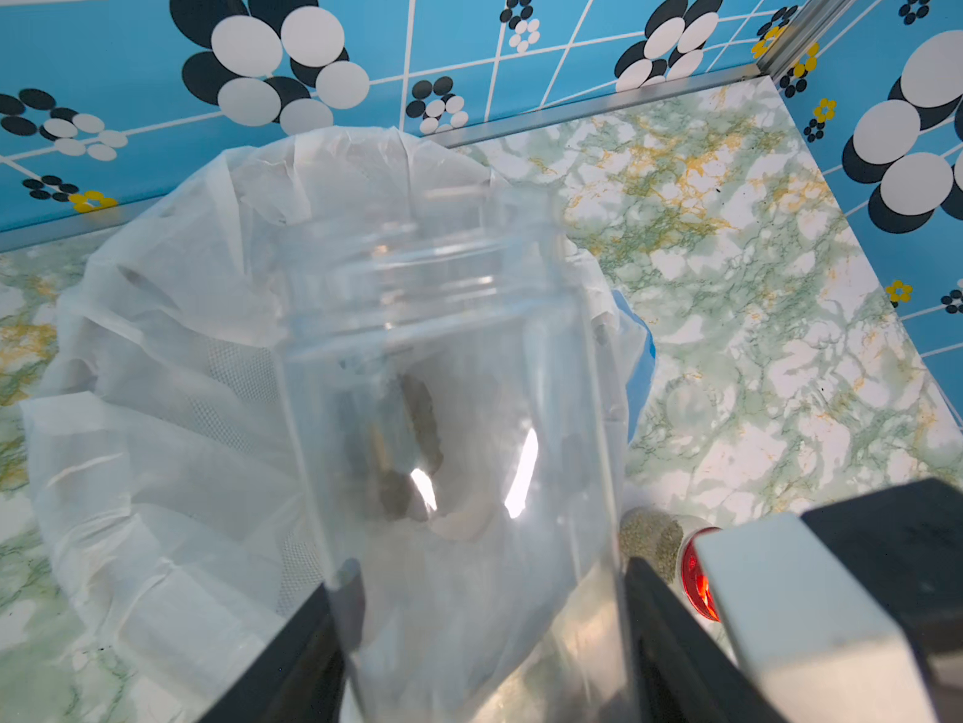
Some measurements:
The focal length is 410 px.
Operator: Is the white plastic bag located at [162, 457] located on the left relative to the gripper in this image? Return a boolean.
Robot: true
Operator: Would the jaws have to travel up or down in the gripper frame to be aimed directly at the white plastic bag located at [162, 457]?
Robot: down
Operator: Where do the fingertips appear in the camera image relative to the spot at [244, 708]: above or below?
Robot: above
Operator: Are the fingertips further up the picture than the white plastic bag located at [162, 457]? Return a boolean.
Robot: false
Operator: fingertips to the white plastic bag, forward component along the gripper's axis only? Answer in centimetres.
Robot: 6.8
